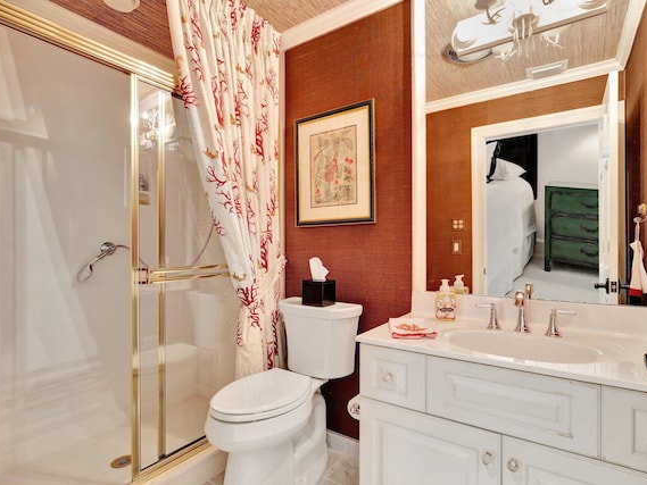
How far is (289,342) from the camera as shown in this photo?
184cm

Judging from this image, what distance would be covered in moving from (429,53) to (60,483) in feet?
8.82

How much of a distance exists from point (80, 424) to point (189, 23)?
2.12 m

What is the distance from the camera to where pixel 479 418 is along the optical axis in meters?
1.05

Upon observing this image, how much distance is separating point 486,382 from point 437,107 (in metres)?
1.22

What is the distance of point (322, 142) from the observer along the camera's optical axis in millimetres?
1995

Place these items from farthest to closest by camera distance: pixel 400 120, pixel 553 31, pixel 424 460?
pixel 400 120, pixel 553 31, pixel 424 460

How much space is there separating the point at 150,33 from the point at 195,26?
521mm

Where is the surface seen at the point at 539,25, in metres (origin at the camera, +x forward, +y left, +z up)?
(1.39, -0.88, 0.88)

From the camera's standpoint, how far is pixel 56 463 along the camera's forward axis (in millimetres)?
1776

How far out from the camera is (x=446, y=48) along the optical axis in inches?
63.5

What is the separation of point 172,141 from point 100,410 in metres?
1.53

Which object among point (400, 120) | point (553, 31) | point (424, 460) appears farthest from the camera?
point (400, 120)

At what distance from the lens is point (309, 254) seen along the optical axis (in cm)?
208

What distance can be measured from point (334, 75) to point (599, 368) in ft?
5.88

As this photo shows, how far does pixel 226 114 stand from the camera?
1714mm

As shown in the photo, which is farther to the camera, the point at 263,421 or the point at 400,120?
the point at 400,120

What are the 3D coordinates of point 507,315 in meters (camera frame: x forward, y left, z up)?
(1.43, -0.77, -0.30)

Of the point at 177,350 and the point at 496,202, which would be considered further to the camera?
the point at 177,350

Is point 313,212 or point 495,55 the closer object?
point 495,55

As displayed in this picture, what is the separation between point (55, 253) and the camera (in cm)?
194

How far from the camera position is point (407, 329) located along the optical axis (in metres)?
1.32

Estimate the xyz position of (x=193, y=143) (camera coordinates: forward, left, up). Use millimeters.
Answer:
(1609, 591, 452)
